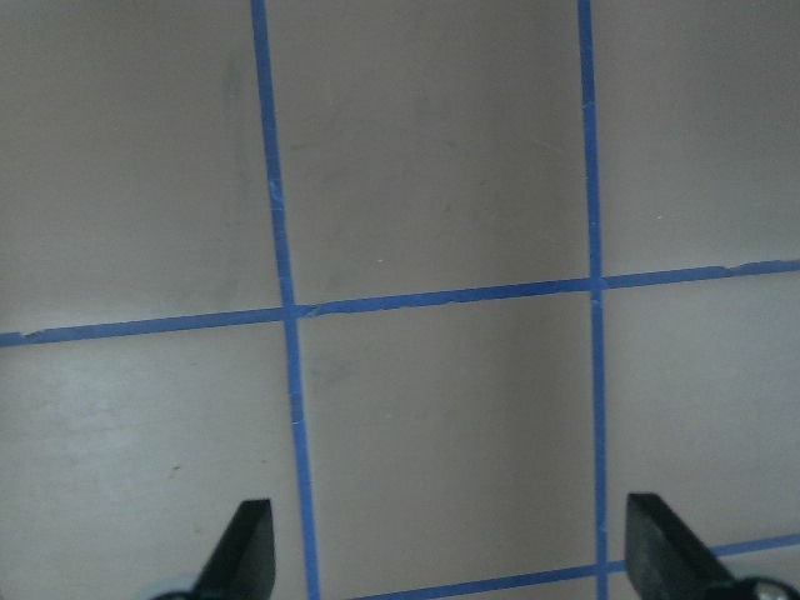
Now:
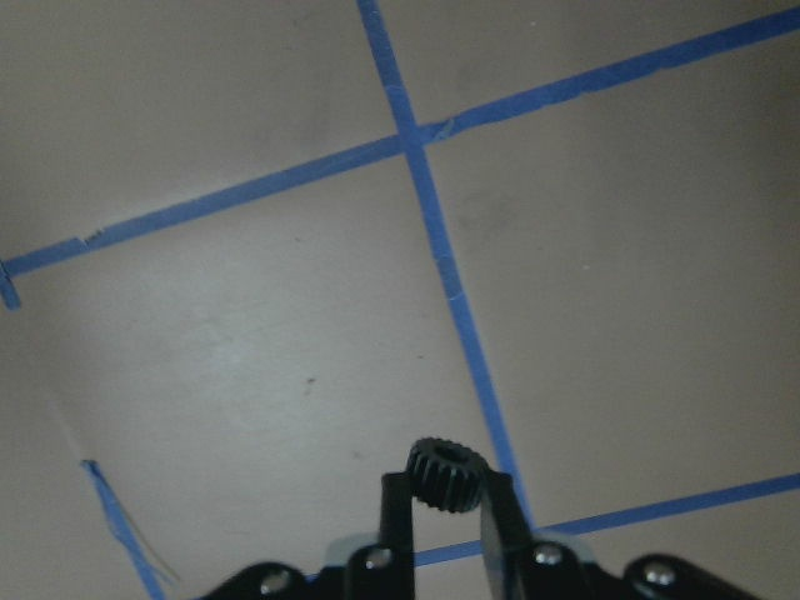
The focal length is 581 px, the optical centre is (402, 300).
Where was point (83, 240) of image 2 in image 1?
[23, 335]
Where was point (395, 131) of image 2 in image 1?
[280, 306]
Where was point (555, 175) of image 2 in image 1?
[379, 354]
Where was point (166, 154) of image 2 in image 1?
[109, 286]
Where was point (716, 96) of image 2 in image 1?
[481, 325]
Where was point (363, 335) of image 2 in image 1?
[226, 440]
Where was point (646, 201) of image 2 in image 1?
[433, 381]
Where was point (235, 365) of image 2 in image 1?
[120, 448]
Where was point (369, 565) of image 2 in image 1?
on the gripper
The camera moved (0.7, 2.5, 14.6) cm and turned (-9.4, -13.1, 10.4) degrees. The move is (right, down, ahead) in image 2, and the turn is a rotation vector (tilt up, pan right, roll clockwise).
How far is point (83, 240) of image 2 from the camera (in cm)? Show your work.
Same point in image 1: (23, 335)
Lens distortion: small
With the camera's turn undone = (23, 335) rotated by (9.4, 13.1, -10.4) degrees = (194, 290)
Disparity in x = 194 - 83 = 111 px
Pixels from centre = 194 - 402 = -208 px
Depth = (focal length * move right - pixels from centre * move ahead) / disparity = (581 * 0.7 - (-208) * 14.6) / 111 = (406.7 - (-3036.8)) / 111 = 3443.5 / 111 = 31.0 cm
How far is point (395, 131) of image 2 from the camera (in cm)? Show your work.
Same point in image 1: (280, 306)
Lens distortion: small
With the camera's turn undone = (280, 306) rotated by (9.4, 13.1, -10.4) degrees = (408, 221)
Disparity in y = 221 - 131 = 90 px
Pixels from centre = 221 - 300 = -79 px
Depth = (focal length * move down - pixels from centre * move ahead) / disparity = (581 * 2.5 - (-79) * 14.6) / 90 = (1452.5 - (-1153.4)) / 90 = 2605.9 / 90 = 29.0 cm
